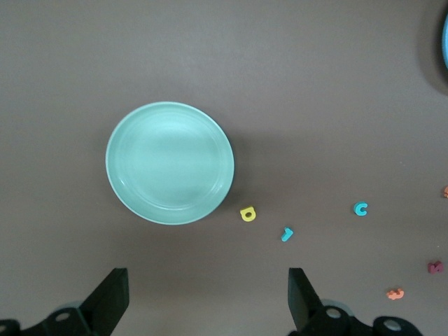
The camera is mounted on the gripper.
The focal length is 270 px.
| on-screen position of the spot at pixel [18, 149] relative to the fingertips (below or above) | above |
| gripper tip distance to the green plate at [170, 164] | 30.0 cm |
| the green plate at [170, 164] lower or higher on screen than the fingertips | higher |
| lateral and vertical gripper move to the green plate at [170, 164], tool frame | 8.1 cm to the left, 4.8 cm up |
